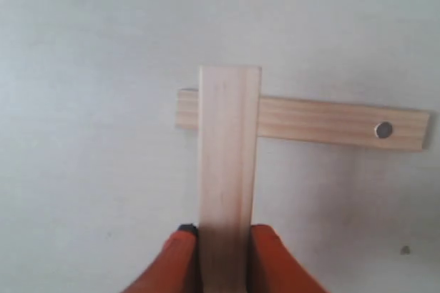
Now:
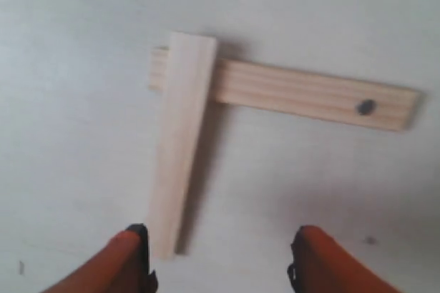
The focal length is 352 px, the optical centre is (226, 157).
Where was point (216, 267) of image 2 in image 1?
hidden
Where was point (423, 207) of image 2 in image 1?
out of view
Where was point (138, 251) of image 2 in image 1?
on the gripper
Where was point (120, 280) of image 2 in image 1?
on the gripper
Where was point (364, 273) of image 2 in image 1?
on the gripper
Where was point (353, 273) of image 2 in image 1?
on the gripper
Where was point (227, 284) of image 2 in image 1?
out of view
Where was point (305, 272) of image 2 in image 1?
on the gripper
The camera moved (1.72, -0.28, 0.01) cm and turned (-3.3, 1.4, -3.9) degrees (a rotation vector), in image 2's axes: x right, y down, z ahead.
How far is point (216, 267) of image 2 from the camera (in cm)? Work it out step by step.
Same point in image 1: hidden, so can't triangulate
Depth by eye ≈ 18.3 cm
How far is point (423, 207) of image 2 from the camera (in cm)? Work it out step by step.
Same point in image 1: out of view, so can't triangulate
Depth by eye ≈ 16.5 cm
